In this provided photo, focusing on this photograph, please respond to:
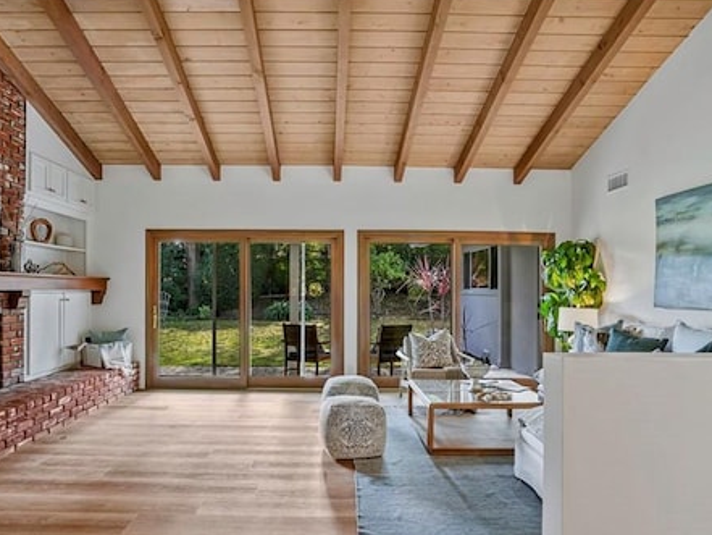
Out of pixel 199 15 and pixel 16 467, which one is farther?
pixel 199 15

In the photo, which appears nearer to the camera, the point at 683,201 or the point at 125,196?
the point at 683,201

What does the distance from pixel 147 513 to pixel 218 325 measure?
3.96 metres

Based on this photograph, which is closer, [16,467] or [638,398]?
[638,398]

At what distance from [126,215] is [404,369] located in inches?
154

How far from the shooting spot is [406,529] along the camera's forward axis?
111 inches

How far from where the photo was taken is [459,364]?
19.7 ft

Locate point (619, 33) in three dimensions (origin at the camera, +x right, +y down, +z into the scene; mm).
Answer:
(2091, -1858, 4614)

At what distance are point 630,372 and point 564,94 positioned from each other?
14.7 feet

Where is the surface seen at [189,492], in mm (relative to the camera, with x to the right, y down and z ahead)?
(-1024, 1382, 3277)

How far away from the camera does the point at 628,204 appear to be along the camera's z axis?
5808 millimetres

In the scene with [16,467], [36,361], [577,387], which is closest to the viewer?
[577,387]

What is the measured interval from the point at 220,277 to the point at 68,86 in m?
2.64

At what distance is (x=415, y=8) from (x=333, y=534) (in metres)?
3.85

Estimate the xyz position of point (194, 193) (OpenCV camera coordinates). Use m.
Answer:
(-2.02, -0.92, 6.85)

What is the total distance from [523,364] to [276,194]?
12.6 ft

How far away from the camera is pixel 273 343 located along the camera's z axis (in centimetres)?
692

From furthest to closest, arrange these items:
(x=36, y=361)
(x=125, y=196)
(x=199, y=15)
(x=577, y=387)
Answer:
(x=125, y=196) > (x=36, y=361) > (x=199, y=15) > (x=577, y=387)

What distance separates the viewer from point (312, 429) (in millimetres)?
4879

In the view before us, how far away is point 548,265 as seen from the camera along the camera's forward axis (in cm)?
655

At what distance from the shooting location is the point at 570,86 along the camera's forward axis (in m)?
5.48

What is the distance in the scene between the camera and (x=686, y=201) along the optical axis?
15.6 feet

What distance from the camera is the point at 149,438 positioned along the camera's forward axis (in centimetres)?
447
